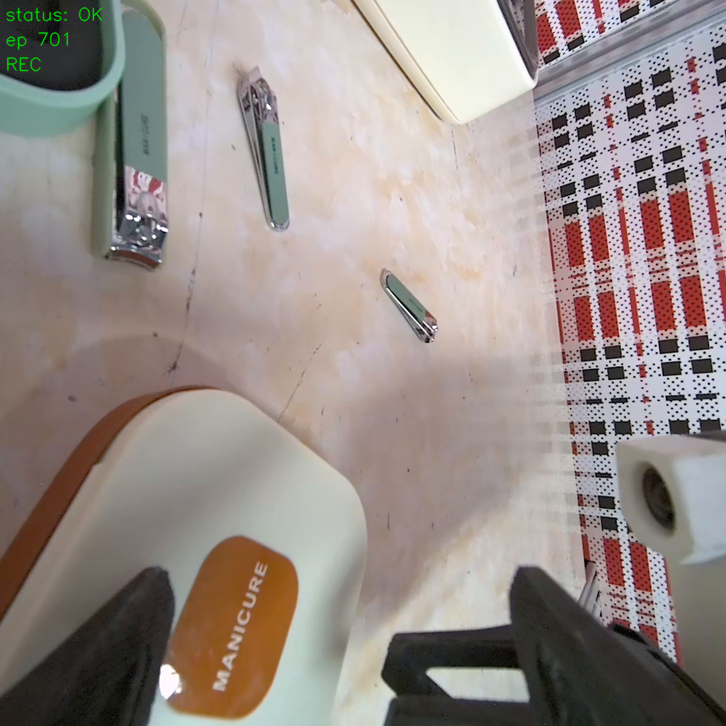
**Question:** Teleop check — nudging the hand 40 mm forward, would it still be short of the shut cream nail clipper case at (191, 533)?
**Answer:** No.

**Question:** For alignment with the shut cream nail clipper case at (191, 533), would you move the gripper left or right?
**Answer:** Left.

